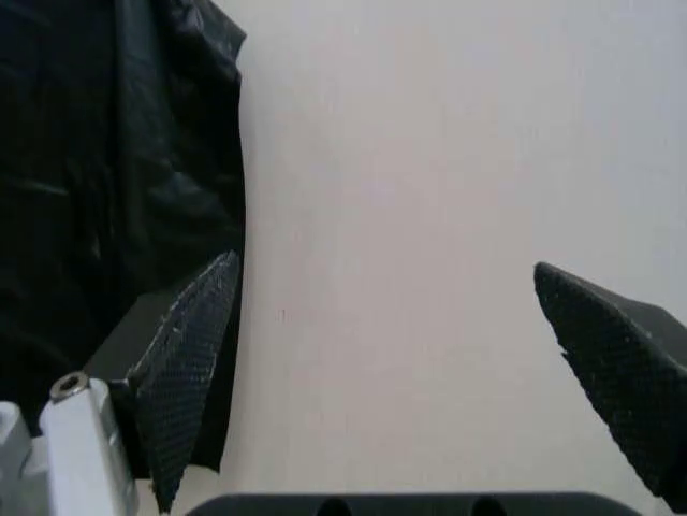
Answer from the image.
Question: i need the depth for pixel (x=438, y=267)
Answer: ~46 centimetres

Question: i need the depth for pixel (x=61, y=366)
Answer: ~40 centimetres

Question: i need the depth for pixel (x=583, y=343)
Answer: ~10 centimetres

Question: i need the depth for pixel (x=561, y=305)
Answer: ~11 centimetres

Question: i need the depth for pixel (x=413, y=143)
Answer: ~45 centimetres

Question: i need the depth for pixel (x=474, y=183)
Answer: ~46 centimetres

